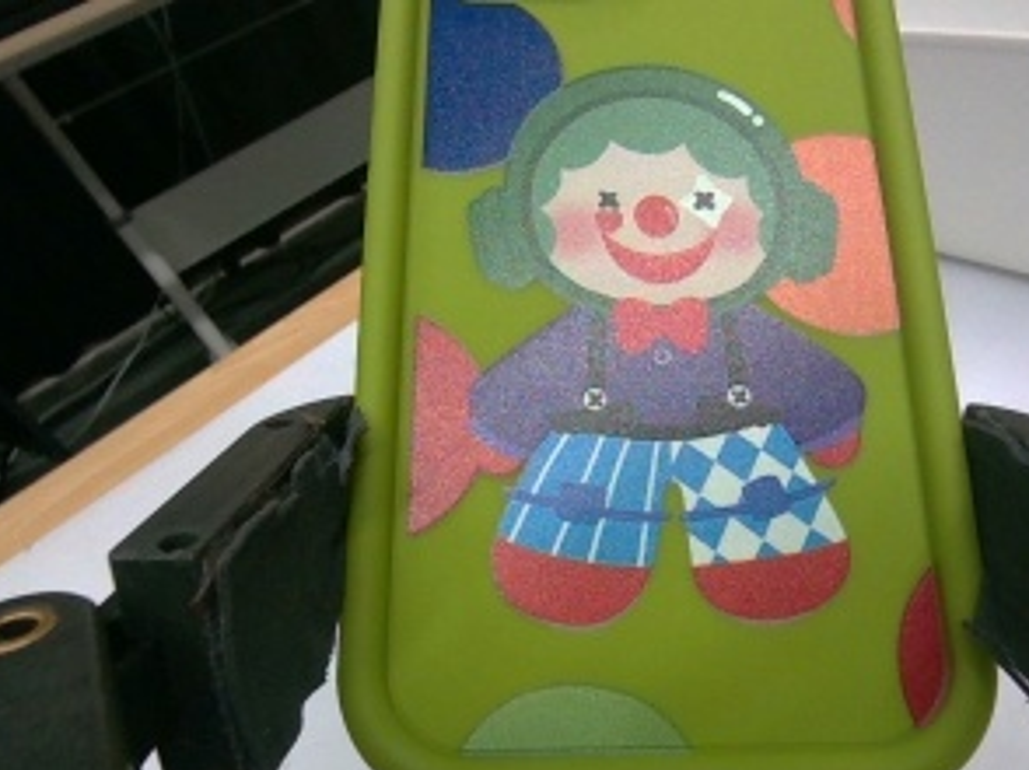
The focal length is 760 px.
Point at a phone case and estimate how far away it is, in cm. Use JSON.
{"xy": [663, 565], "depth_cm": 8.2}
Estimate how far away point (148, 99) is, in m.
1.582
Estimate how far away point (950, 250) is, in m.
0.309
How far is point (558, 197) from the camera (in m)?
0.094
